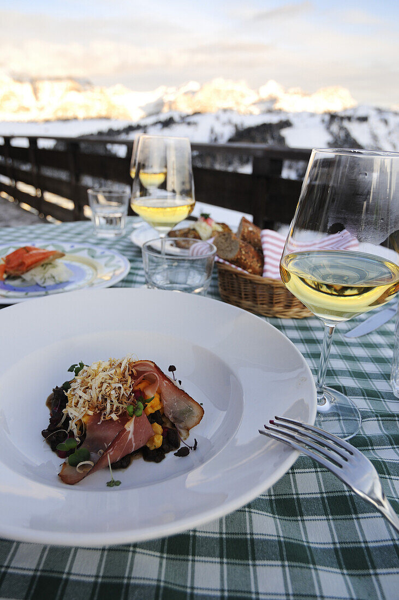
### How wide does the hand have to open to take the small water glass at <179, 264>?
9.2cm.

### which is deeper the wicker bread basket or the sliced ham at <109, 443>
The wicker bread basket.

### For my lab report, what is the width of the wine glass at <163, 181>?
8.7cm.

### Estimate the distance between the camera and the small water glass at <179, 264>.
55.0cm.

